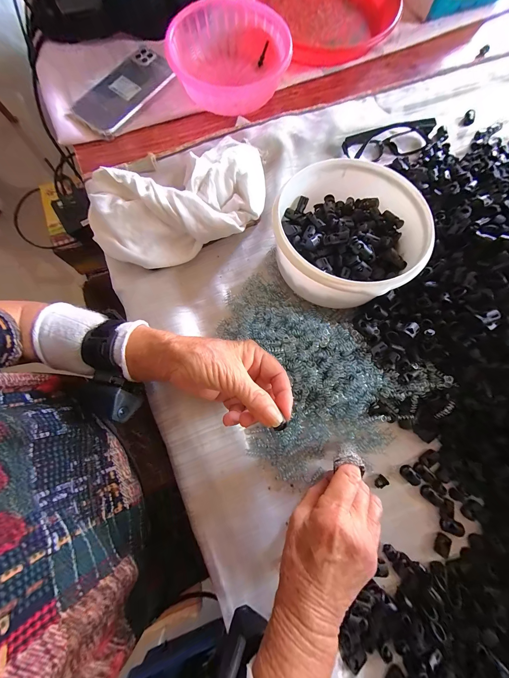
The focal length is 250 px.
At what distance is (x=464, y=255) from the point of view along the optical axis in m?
0.27

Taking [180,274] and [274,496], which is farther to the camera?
[180,274]

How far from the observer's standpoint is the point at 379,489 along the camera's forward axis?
27.9 centimetres

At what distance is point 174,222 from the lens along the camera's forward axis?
298 mm

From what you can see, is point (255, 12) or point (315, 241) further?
point (255, 12)

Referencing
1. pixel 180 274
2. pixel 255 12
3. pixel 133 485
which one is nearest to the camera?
pixel 133 485

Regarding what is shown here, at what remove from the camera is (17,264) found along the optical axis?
1.02 m

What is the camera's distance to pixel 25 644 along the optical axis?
0.15 metres

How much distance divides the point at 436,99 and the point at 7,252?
137.0cm

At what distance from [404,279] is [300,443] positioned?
0.20 m

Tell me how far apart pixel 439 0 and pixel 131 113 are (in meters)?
0.53

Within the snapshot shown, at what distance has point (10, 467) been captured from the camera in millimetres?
193

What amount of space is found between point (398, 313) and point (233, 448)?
0.24 metres

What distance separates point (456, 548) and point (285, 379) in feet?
0.85

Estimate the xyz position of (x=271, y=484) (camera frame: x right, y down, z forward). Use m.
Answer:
(0.018, 0.161, 0.278)

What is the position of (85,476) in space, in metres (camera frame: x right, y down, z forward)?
(-0.162, 0.133, 0.243)

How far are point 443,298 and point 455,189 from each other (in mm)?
147

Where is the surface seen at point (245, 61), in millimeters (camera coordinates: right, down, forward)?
(-15, -484, 439)

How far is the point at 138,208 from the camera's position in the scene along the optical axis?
0.958 ft

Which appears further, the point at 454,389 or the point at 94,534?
the point at 454,389

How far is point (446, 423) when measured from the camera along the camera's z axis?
27.4cm

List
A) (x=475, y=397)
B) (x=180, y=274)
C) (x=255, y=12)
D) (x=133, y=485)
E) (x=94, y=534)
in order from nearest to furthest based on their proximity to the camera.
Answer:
(x=94, y=534)
(x=475, y=397)
(x=133, y=485)
(x=180, y=274)
(x=255, y=12)

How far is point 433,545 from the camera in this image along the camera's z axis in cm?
26.9
